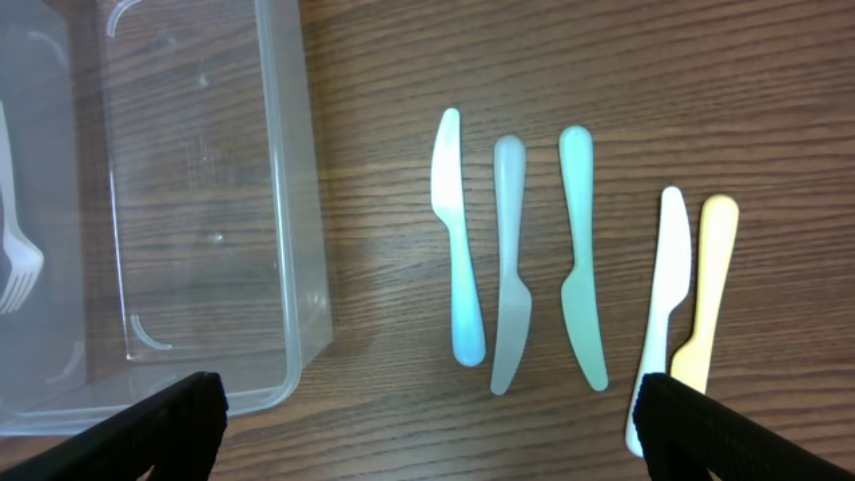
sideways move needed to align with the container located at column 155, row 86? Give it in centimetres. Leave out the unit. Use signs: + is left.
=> +20.8
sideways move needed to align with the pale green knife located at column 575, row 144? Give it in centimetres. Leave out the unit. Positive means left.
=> -10.1
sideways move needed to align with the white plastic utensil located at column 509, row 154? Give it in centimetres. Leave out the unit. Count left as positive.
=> -5.7
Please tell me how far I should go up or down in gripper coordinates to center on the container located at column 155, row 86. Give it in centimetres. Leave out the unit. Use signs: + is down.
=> -4.1
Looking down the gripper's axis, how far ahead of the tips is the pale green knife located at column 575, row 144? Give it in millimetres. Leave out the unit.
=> 221
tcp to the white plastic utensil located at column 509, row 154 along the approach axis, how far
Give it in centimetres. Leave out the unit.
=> 22.4
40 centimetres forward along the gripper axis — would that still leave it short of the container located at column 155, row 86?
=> No.
